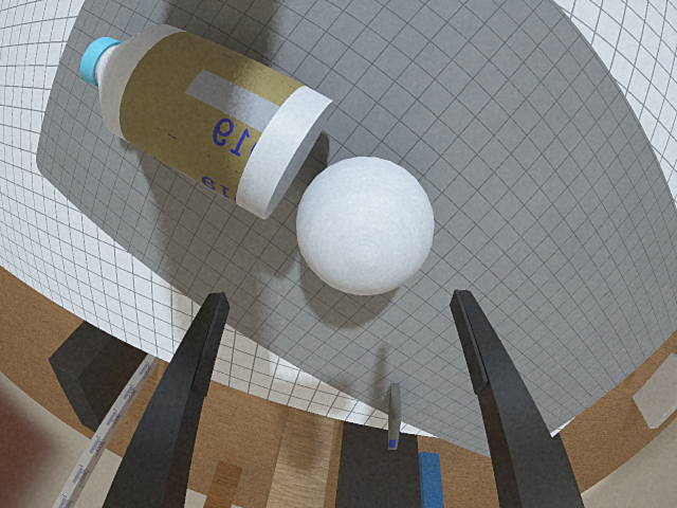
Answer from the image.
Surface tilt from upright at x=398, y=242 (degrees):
66
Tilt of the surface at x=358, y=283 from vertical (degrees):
64
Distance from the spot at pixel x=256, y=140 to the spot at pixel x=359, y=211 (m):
0.050
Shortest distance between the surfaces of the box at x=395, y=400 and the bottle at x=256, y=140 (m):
0.183
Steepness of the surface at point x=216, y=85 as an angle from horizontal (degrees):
35
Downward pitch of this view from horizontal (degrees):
62
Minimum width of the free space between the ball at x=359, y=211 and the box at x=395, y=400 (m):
0.128
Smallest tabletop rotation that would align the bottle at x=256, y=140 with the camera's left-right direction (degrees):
30
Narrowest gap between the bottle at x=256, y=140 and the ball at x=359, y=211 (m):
0.010
